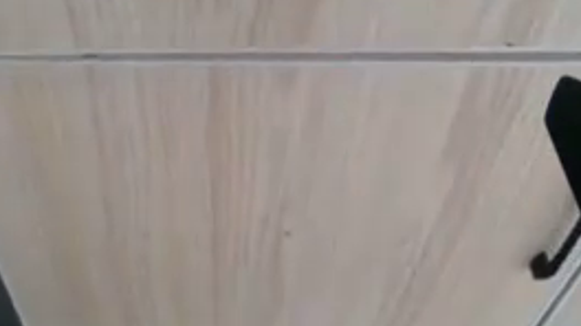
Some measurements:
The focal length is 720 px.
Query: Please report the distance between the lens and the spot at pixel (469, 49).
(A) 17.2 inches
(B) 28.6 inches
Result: A
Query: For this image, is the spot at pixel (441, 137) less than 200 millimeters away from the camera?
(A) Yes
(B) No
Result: B
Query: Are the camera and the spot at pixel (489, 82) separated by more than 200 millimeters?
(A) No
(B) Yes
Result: B
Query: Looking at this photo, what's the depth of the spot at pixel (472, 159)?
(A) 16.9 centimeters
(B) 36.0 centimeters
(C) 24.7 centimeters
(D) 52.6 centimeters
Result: D
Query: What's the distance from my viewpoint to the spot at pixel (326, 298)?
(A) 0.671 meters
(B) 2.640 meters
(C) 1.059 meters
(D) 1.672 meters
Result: A
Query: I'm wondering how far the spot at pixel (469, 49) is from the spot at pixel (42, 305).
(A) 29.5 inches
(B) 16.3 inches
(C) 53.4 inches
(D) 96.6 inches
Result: B
